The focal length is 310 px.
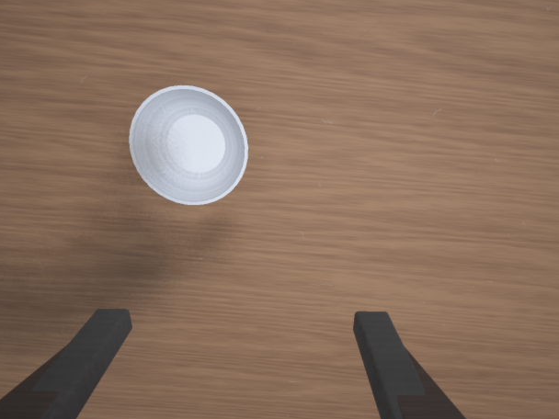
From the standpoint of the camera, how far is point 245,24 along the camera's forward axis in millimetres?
286

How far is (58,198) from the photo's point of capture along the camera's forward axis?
1.119 ft

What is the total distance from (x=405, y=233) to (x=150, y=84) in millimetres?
311

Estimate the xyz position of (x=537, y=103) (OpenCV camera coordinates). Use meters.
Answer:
(0.252, -0.104, 0.310)

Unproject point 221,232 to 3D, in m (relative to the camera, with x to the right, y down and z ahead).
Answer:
(-0.066, 0.027, 0.356)

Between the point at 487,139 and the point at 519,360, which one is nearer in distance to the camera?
the point at 487,139

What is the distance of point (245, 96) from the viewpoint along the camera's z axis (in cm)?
30.7

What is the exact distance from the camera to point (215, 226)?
0.353 meters

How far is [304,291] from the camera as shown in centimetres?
38.2

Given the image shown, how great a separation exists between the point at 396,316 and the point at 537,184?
213 mm

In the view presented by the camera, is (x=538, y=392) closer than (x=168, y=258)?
No

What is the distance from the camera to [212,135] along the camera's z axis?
315 mm

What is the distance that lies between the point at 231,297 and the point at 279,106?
9.08 inches

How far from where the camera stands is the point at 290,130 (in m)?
0.318

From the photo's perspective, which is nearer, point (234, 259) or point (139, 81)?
point (139, 81)

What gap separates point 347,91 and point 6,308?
0.480 metres

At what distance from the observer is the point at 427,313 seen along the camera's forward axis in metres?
0.393
